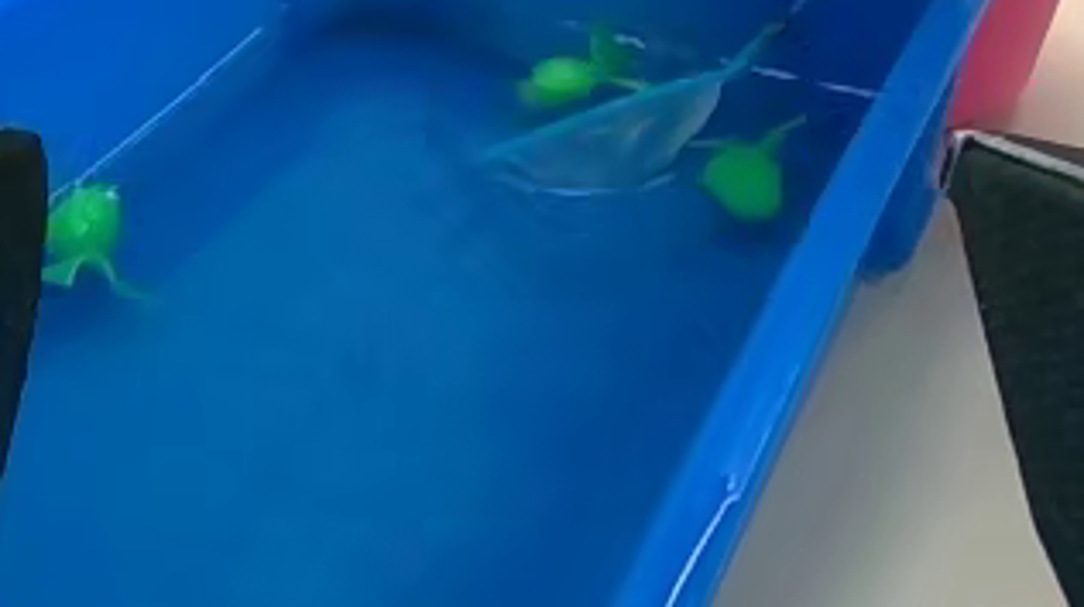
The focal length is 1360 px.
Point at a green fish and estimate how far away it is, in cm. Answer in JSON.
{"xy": [567, 80], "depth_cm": 37.2}
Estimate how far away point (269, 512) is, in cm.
26.3
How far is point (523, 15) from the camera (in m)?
0.376
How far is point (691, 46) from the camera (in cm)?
35.1
